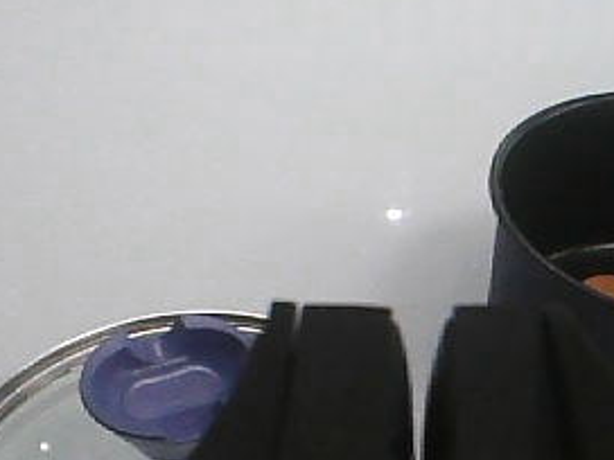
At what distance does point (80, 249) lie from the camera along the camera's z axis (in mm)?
547

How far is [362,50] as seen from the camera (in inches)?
28.01

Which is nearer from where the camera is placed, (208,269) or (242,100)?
(208,269)

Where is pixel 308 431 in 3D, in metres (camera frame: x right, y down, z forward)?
(0.000, 0.016, 0.092)

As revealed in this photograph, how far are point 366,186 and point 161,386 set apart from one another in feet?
0.705

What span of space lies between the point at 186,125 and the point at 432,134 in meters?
0.140

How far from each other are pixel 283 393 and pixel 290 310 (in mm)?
18

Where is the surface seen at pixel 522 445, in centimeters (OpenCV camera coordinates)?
(1.8, 1.8, 9.3)

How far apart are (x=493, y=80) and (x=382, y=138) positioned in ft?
0.337

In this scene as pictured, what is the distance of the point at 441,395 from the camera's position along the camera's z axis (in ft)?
0.343

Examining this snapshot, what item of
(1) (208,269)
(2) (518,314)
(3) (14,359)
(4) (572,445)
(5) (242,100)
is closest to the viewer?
(4) (572,445)

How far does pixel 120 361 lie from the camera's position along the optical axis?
404mm

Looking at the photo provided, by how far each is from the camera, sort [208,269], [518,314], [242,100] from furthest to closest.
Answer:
1. [242,100]
2. [208,269]
3. [518,314]

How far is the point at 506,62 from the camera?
70.1cm

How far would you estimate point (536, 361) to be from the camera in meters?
0.104

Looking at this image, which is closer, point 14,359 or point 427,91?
point 14,359

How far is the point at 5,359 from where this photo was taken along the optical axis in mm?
487

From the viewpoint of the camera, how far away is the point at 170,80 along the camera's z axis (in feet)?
2.233

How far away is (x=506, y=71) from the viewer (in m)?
0.690

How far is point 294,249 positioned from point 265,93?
15.5 centimetres

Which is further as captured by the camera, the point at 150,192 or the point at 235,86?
the point at 235,86

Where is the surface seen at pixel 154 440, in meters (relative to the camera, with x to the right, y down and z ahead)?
(-0.049, 0.068, 0.376)

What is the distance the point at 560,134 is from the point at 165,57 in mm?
305
